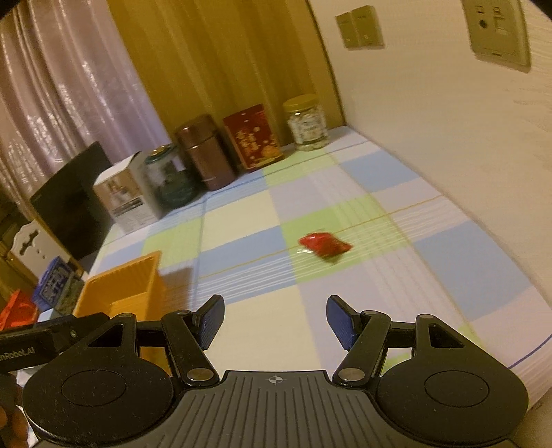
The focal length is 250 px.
Please tell me the depth of pixel (411, 122) as seen from the camera.

39.6 centimeters.

Let me check the distance from pixel (411, 122) to pixel (311, 125).

28.1 centimeters.

distance from camera to pixel (356, 94)?

56.3 centimeters.

